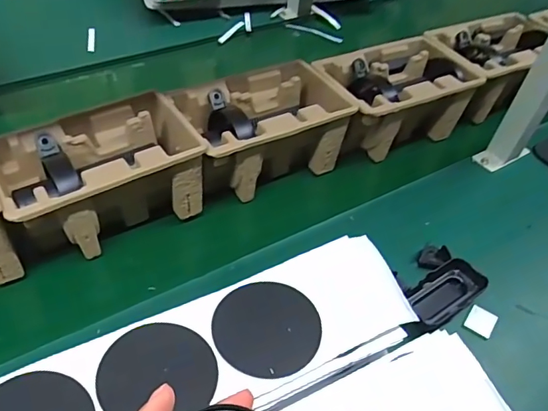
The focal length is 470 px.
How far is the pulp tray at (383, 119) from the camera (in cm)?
72.3
